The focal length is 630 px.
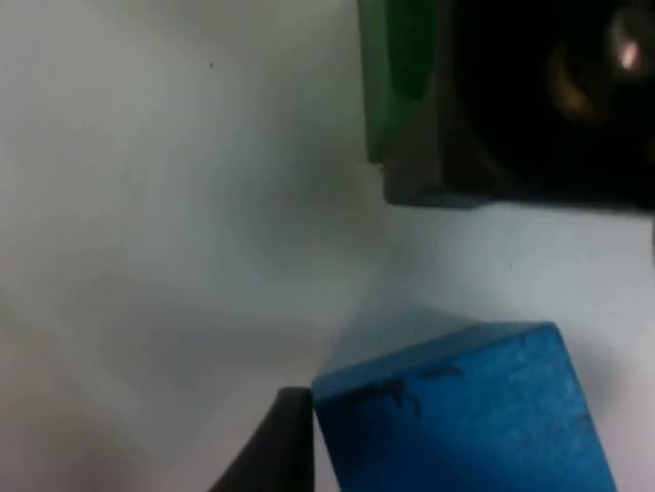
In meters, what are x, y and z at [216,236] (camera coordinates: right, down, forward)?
(-0.031, -0.006, 0.168)

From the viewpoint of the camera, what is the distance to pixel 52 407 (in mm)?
163

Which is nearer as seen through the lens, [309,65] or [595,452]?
[595,452]

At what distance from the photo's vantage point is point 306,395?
0.368 feet

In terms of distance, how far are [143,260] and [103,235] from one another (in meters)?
0.013

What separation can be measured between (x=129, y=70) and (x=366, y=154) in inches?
2.68

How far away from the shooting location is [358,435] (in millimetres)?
117

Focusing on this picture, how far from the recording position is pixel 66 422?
6.41 inches

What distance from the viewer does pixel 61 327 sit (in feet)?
0.541

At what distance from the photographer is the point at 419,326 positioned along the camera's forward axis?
168 mm

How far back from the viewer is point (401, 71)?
123 mm

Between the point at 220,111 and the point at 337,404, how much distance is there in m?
0.091

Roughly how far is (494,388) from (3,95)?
0.146m

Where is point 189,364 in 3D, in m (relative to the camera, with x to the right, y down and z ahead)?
(-0.037, 0.028, 0.165)

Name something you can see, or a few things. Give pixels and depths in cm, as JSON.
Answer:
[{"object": "green cube", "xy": [394, 83], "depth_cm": 12.4}]

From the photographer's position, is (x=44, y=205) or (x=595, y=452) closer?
(x=595, y=452)

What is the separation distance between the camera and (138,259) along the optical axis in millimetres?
167
